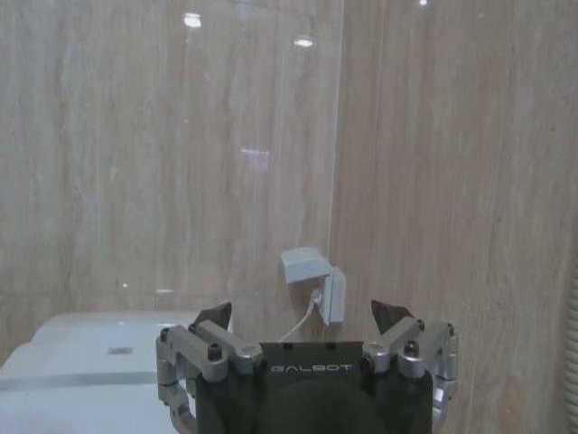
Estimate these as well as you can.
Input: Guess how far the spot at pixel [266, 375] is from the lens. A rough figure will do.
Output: Approx. 5 in
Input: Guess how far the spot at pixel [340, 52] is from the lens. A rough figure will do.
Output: Approx. 34 in
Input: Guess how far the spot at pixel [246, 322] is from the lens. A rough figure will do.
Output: Approx. 33 in
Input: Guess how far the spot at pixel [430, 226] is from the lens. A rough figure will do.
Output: Approx. 18 in
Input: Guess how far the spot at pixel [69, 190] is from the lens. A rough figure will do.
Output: Approx. 29 in
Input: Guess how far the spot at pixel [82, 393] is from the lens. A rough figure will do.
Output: Approx. 19 in
